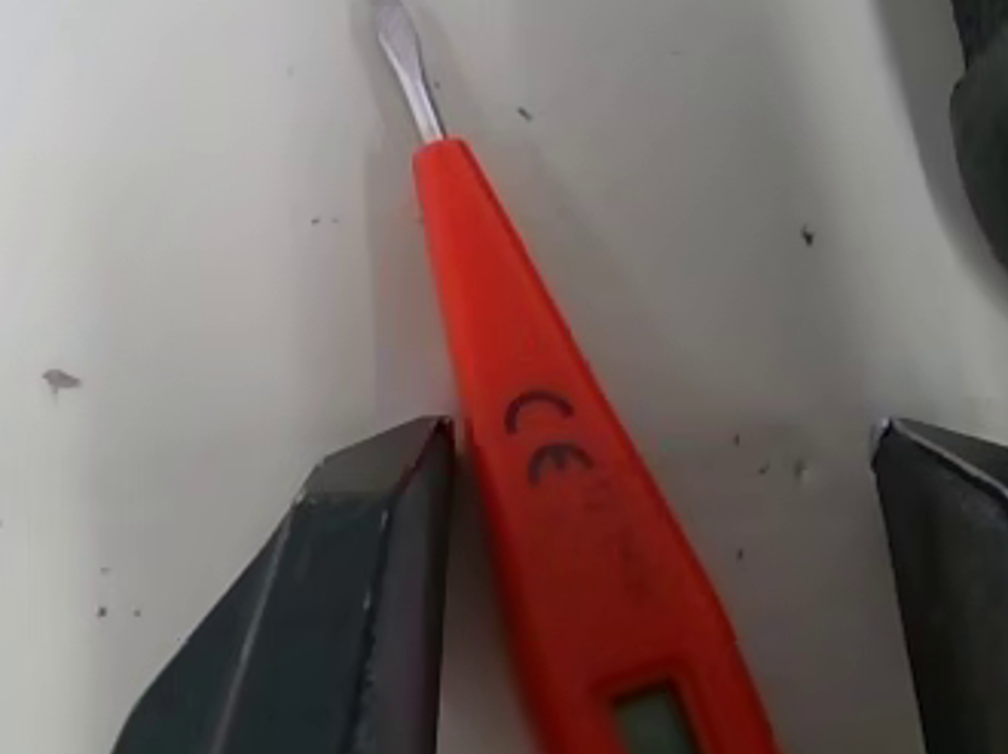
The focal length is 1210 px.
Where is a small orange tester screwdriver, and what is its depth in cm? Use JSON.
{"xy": [621, 639], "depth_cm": 8.6}
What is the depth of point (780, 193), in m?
0.109
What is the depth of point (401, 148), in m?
0.109
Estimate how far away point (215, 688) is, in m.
0.067
